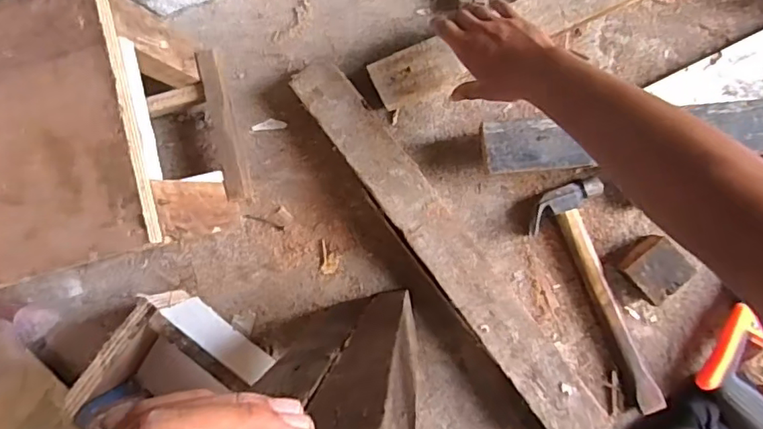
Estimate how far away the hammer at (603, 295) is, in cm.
59.0
